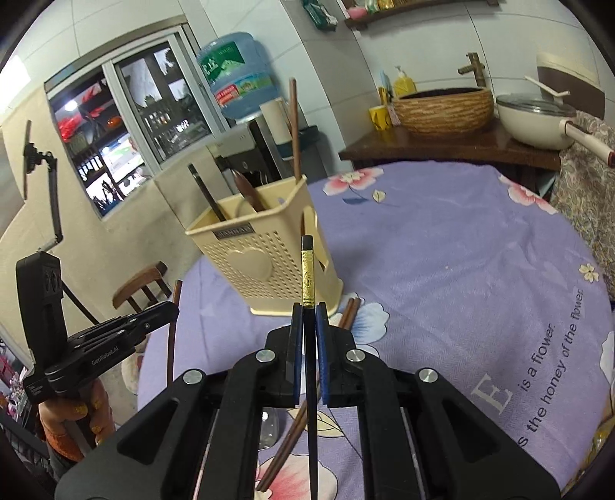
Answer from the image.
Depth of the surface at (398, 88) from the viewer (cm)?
82.6 cm.
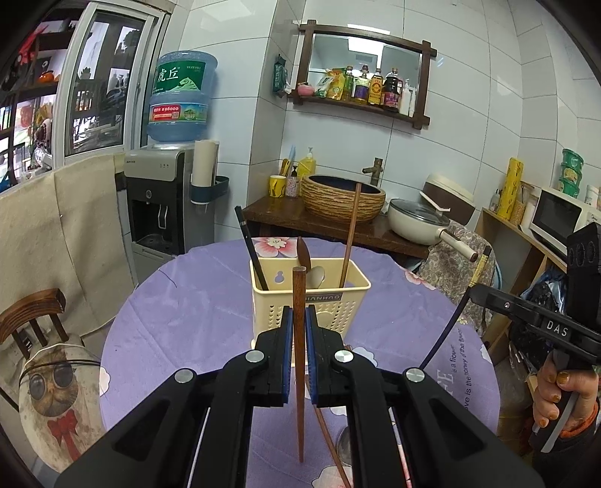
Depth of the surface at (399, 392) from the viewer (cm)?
6.2 cm.
